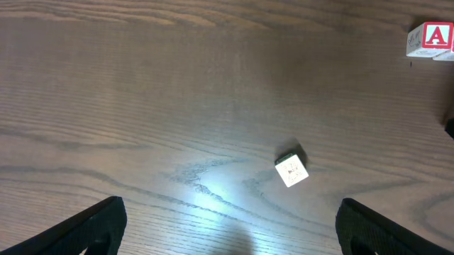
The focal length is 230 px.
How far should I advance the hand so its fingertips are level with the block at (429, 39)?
~204 mm
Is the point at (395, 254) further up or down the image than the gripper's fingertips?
down
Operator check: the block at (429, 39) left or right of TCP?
right
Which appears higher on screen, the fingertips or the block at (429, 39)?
the block at (429, 39)
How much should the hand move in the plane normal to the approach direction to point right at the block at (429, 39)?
right: 225 mm; up: 49 mm
